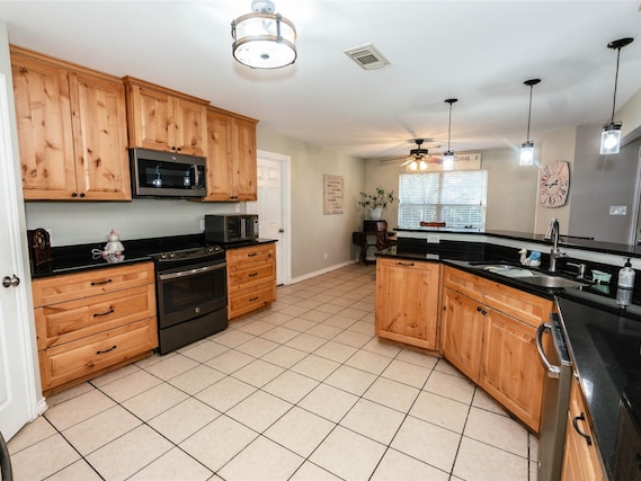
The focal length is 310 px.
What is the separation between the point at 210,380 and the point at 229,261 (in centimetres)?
132

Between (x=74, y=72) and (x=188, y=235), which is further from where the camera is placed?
(x=188, y=235)

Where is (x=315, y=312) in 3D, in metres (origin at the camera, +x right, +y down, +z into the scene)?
(-0.06, 0.92, 3.97)

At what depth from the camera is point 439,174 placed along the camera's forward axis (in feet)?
21.6

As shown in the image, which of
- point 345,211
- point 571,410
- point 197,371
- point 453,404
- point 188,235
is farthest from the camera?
point 345,211

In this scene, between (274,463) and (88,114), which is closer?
(274,463)

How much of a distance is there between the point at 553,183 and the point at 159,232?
17.5 ft

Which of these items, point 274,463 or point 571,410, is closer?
point 571,410

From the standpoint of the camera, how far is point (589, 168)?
417 centimetres

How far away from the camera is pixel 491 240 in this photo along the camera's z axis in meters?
2.97

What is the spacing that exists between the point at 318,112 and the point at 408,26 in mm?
1811

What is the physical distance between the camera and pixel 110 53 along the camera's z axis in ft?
7.41

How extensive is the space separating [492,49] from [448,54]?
0.28 m

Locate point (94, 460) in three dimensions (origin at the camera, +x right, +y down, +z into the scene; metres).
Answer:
(-1.22, 1.18, 1.69)

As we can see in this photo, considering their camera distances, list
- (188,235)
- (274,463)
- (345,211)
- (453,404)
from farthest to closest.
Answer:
(345,211)
(188,235)
(453,404)
(274,463)

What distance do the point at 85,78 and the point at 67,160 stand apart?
680mm

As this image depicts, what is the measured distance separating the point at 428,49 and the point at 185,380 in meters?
3.04

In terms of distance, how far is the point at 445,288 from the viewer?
8.80 feet

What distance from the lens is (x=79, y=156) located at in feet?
8.16

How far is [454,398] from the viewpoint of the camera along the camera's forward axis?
7.33ft

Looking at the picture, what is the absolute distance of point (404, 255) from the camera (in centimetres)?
297

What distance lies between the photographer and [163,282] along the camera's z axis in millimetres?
2764

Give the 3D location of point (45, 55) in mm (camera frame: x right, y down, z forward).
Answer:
(-1987, -1336, 2268)
